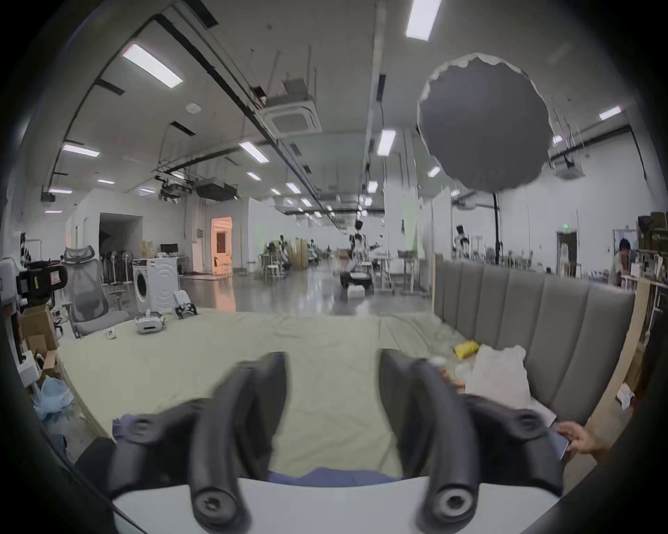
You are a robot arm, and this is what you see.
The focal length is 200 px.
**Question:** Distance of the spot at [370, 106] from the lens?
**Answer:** It's 363.7 cm away.

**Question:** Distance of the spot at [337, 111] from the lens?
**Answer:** It's 474.8 cm away.

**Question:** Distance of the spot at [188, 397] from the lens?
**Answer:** It's 39.6 cm away.

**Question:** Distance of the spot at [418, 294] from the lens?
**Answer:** It's 372.6 cm away.

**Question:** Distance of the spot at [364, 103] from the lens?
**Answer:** It's 429.7 cm away.

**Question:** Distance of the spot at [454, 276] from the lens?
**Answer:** It's 90.5 cm away.

